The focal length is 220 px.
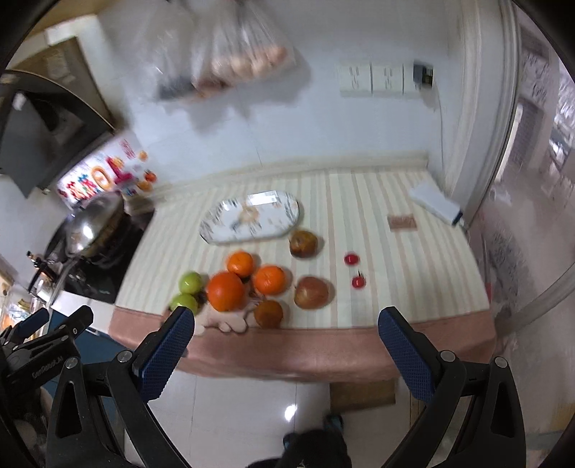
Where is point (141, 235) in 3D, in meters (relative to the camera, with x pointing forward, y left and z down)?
(0.684, 0.524, -0.032)

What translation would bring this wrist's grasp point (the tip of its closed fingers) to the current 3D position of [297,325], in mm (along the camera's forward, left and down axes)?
(277, -21, 118)

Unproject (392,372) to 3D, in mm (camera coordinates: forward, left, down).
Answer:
(361, -218, 261)

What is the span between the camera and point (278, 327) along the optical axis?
41.0 centimetres

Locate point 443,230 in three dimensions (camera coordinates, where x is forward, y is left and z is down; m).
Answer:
(0.458, -0.397, -0.035)

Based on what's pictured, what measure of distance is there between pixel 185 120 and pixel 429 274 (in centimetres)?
76.4

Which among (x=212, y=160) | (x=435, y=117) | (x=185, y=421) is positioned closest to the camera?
(x=435, y=117)

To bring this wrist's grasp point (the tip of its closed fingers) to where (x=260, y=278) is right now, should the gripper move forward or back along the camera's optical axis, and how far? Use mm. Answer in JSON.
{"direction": "forward", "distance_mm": 306}

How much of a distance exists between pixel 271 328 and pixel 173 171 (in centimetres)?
64.7

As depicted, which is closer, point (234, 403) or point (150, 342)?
point (150, 342)

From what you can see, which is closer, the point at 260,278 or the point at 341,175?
the point at 260,278

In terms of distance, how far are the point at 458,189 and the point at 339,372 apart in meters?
0.59

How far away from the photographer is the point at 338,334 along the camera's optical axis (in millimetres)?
378

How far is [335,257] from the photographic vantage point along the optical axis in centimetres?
48.1

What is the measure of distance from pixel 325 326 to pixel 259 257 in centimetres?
22.3

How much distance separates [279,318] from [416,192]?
0.49m

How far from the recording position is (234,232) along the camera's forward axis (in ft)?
1.91

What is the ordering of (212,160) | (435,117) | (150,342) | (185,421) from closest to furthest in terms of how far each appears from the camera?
1. (150,342)
2. (435,117)
3. (212,160)
4. (185,421)

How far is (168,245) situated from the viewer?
619 millimetres

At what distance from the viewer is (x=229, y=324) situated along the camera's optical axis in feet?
1.42

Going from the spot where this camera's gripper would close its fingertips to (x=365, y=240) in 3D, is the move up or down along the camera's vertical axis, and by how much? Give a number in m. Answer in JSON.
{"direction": "up", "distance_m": 0.045}

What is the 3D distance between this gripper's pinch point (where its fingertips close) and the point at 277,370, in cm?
31.0

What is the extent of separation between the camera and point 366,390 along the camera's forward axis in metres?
0.73

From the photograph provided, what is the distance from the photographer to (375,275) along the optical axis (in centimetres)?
43.3

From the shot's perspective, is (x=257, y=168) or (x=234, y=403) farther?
(x=234, y=403)

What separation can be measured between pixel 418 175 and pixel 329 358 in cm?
59.5

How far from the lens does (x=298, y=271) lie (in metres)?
0.48
